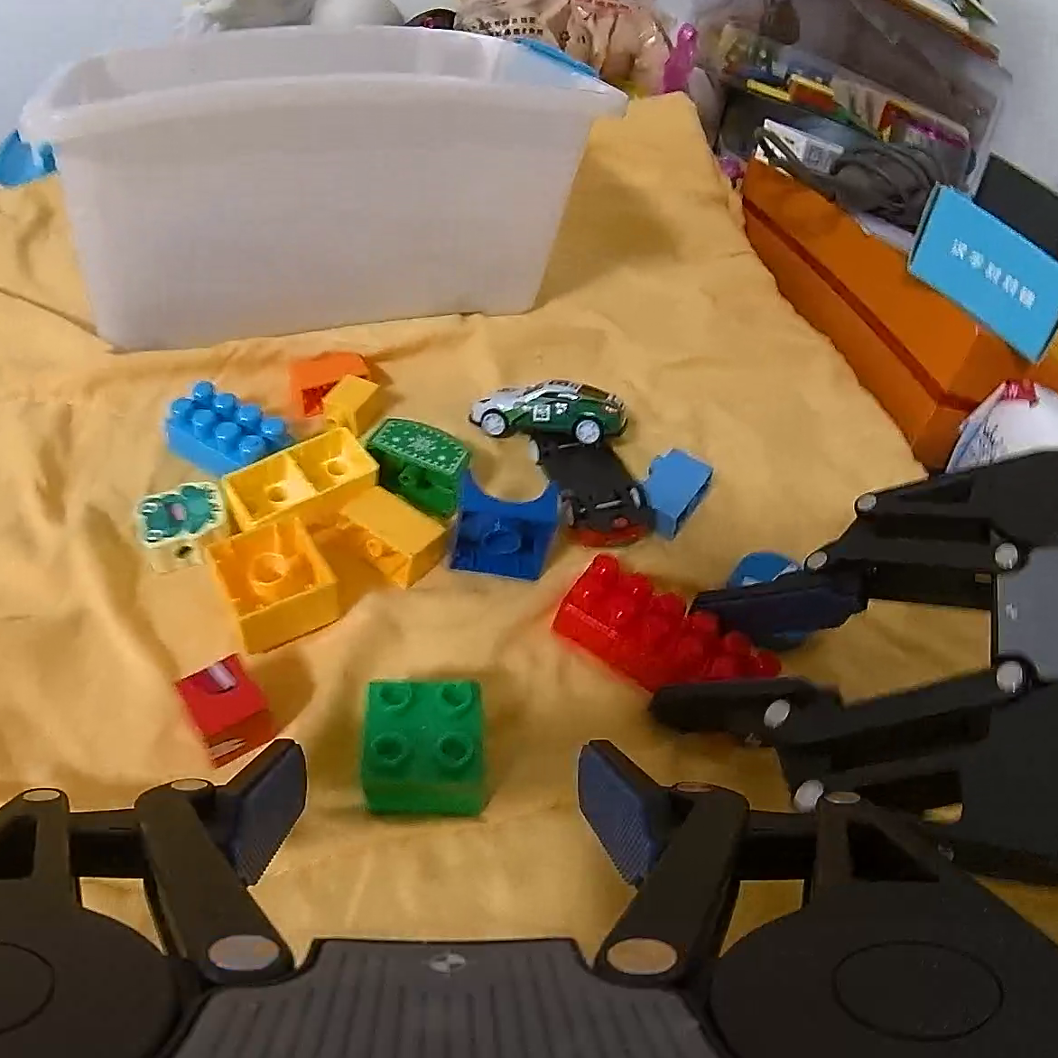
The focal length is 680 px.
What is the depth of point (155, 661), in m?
0.19
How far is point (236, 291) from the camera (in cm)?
27.1
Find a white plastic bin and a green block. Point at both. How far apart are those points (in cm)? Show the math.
White plastic bin: at (307, 203), depth: about 24.6 cm
Green block: at (426, 748), depth: about 16.1 cm
Offset across the image: about 21.1 cm
Depth offset = 24.6 - 16.1 = 8.5 cm
Straight-line distance = sqrt(offset across the image^2 + depth offset^2) = sqrt(21.1^2 + 8.5^2) = 22.7 cm
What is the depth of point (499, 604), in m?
0.22
